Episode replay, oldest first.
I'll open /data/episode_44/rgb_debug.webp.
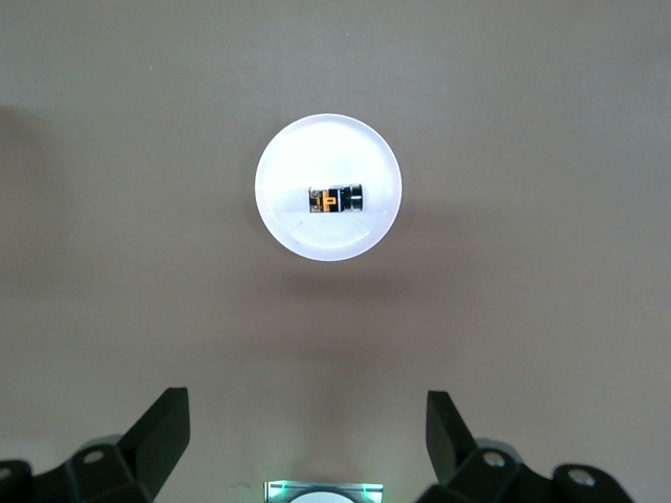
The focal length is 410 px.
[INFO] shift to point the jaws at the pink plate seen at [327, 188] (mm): right 1, then up 101
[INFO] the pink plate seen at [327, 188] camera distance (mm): 518
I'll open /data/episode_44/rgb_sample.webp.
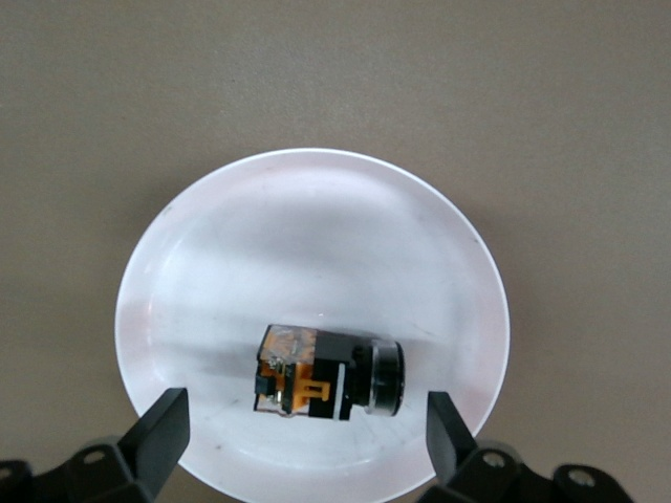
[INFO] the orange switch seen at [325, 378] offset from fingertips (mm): right 5, then up 4, then forward 13
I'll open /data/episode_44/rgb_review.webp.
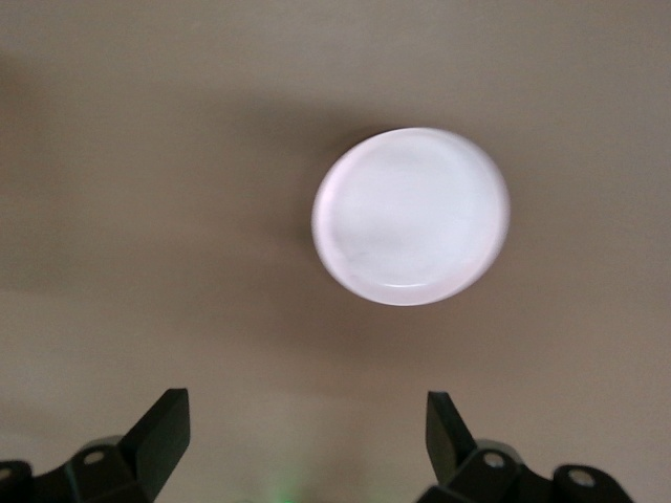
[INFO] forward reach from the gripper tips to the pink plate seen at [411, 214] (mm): 257
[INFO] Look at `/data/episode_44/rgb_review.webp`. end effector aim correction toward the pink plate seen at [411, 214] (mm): right 88, then up 70
